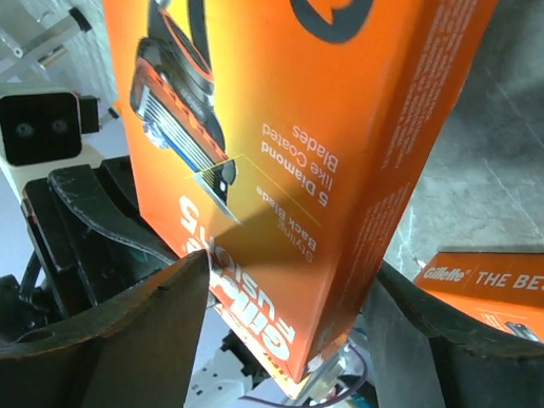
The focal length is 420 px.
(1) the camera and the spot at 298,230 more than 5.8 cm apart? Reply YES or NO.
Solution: YES
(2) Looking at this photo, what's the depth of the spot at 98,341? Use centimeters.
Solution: 7.2 cm
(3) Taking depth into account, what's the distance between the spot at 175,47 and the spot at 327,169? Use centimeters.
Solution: 5.2 cm
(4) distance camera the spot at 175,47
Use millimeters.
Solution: 102 mm
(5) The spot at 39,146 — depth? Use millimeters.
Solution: 248 mm
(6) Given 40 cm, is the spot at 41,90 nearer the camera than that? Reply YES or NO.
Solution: YES
